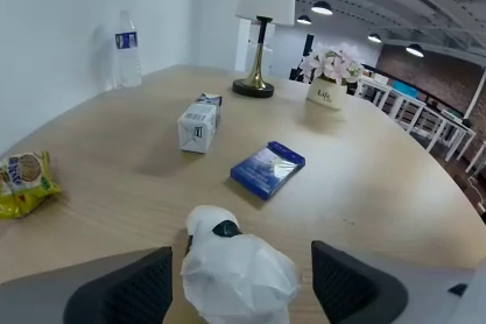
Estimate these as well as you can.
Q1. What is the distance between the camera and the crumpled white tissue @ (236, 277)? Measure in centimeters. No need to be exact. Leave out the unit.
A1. 7

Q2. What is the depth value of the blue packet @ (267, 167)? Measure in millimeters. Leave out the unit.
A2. 223

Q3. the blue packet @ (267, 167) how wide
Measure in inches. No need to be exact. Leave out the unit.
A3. 2

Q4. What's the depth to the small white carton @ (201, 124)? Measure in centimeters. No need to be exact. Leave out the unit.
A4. 22

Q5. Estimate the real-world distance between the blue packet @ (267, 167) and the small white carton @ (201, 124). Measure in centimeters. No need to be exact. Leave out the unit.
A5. 10

